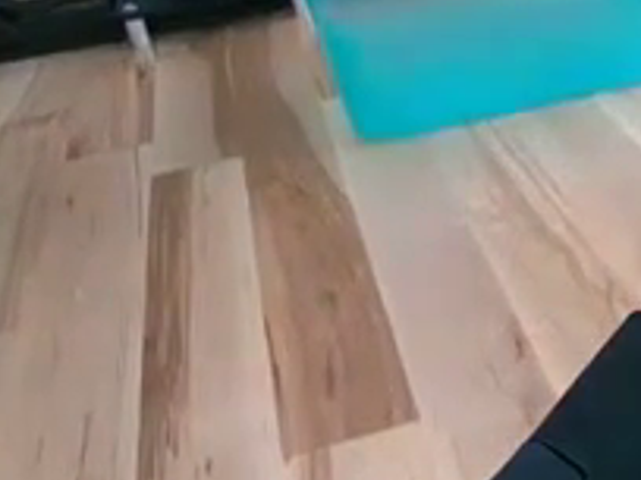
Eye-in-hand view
**Question:** please estimate depth for the spot at (576,51)
(in centimetres) Just the number.
**Answer:** 48.5

**Question:** what is distance of the spot at (403,249) to the camera
(in centimetres) Just the number.
**Answer:** 41.3

**Question:** I'm wondering how far the spot at (403,249) is from the spot at (576,51). (in centimetres) Just the number.
**Answer:** 15.1

**Question:** How far does the camera sit from the spot at (551,133)? (in centimetres) Just the number.
**Answer:** 47.2

**Question:** Which is the more faraway one, the spot at (611,70) or the spot at (529,368)?
**Answer:** spot at (611,70)

**Question:** For this image, determine the depth of the spot at (548,221). (in centimetres) Just the number.
**Answer:** 40.7

**Question:** What is the Euclidean distance between the spot at (611,70) and the spot at (551,133)? (in centimetres) Just the number.
**Answer:** 5.3

**Question:** What depth would a depth sensor at the camera report for the spot at (378,421)? (in centimetres) Just the number.
**Answer:** 32.9

